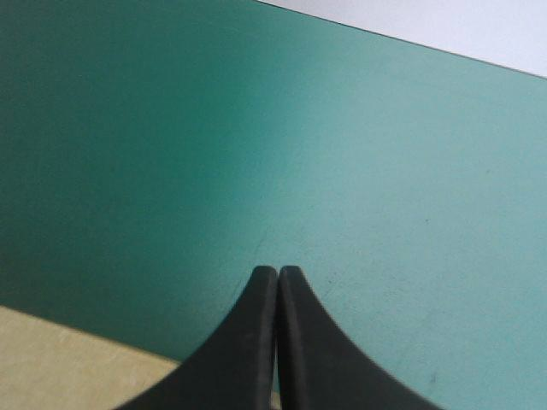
The spot at pixel (517, 196) appears at a camera distance of 17.3 inches.
Straight-line distance, the spot at pixel (515, 64) to the spot at pixel (517, 196): 6.8 inches.
The camera's distance to the spot at pixel (357, 90) comes out to 19.7 inches.
The depth of the spot at pixel (134, 77) is 20.6 inches.
